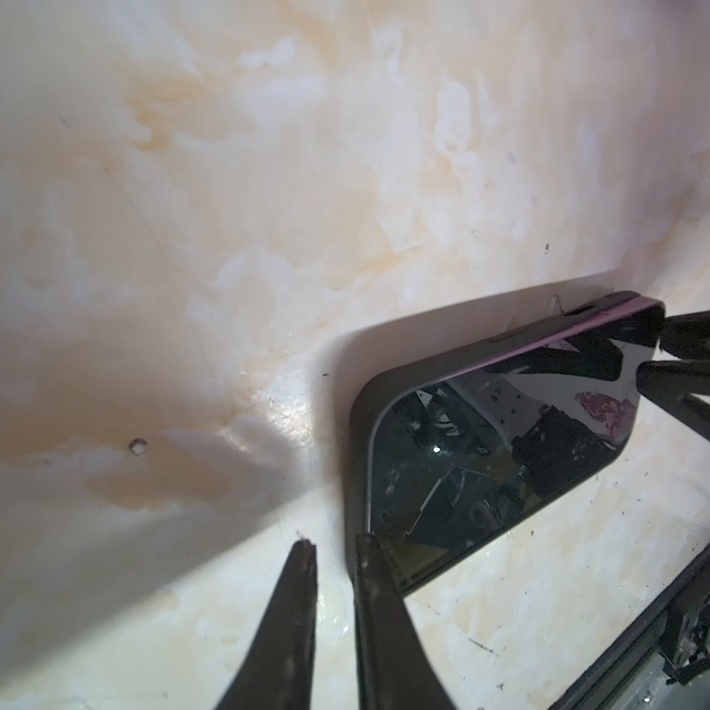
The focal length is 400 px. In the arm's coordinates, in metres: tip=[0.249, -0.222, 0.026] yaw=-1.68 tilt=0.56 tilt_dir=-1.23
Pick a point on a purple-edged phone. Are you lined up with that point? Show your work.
Purple-edged phone: pixel (486, 427)
Where the gripper would land: (295, 521)
Offset right in the image ≈ 0.058 m
Offset up in the image ≈ 0.019 m
Image right, in the arm's axes = (cos(yaw), sin(yaw)) = (cos(-1.68), sin(-1.68)) = (-0.109, -0.994)
Image up, in the arm's axes = (-sin(yaw), cos(yaw)) = (0.994, -0.109)
Move = offset right * image right + offset up * image up = 0.058 * (-0.109, -0.994) + 0.019 * (0.994, -0.109) = (0.013, -0.060) m
Goal = tip + move = (0.249, -0.222) + (0.013, -0.060) = (0.262, -0.282) m
Length of the move = sqrt(0.013^2 + (-0.060)^2) = 0.061 m
Lined up (within 0.02 m)? 0.061 >= 0.02, so no
